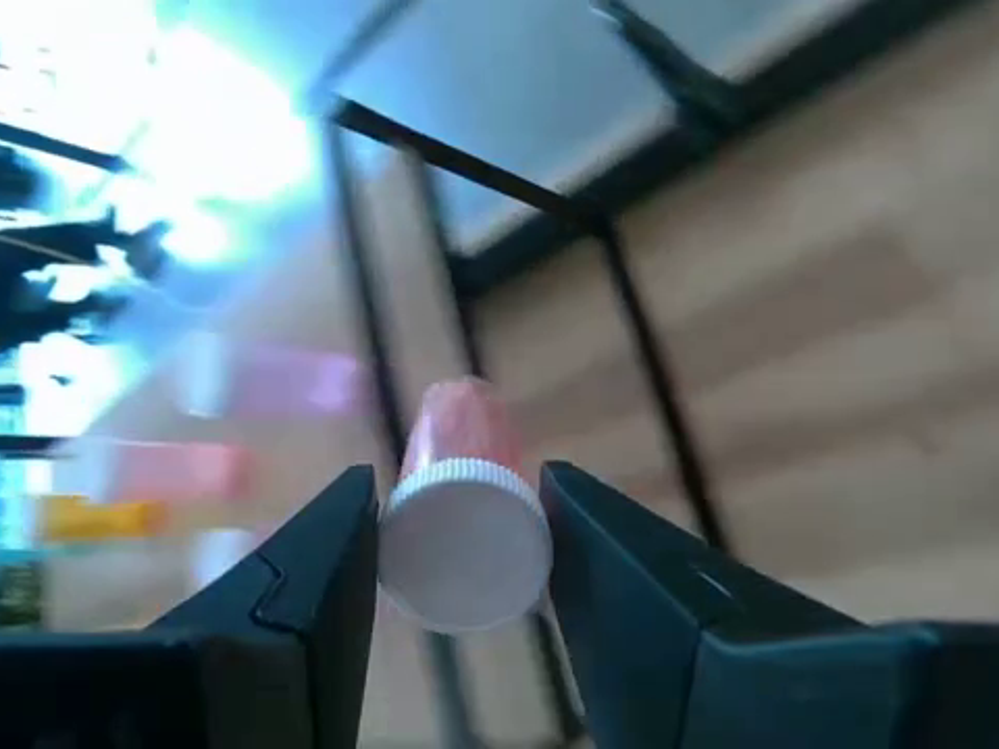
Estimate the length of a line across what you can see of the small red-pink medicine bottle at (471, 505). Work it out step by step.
Actual size ≈ 2.1 cm
Edge pixels: (386, 505), (540, 505)
Size in the image = 540 - 386 = 154 px
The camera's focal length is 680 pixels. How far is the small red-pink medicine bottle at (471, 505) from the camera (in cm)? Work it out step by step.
Depth = focal length · actual size / size in the image = 680 · 2.1 / 154 = 9.3 cm
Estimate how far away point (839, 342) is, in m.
0.270
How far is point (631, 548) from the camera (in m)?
0.075
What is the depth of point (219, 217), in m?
2.371
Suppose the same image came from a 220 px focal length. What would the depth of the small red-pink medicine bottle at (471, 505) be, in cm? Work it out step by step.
Depth = focal length · actual size / size in the image = 220 · 2.1 / 154 = 3.0 cm
